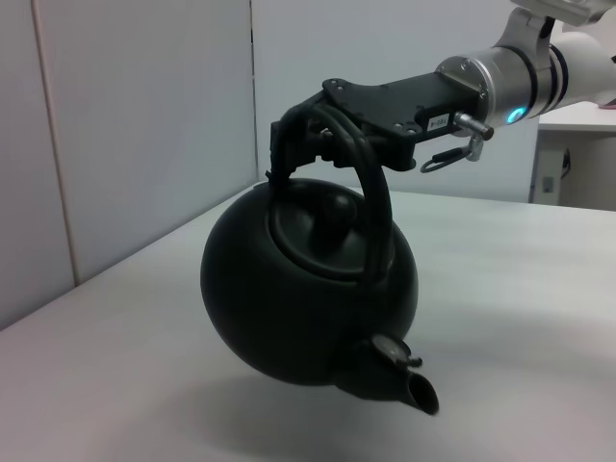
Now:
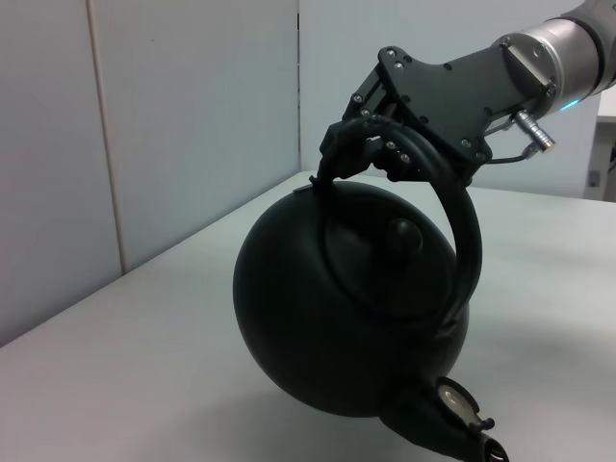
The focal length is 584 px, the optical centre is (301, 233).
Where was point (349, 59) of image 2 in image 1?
[303, 71]
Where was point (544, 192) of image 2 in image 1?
[492, 198]
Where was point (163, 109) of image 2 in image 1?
[114, 122]
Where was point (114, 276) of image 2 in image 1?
[67, 288]
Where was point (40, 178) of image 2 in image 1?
out of view
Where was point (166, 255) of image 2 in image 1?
[120, 267]
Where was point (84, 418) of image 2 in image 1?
[31, 429]
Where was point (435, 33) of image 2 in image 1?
[384, 46]
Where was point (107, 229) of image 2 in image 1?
[58, 242]
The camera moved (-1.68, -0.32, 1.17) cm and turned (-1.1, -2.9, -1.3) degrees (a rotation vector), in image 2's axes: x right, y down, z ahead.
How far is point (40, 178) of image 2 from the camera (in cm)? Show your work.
Same point in image 1: out of view, so can't triangulate
Depth ≈ 46.6 cm
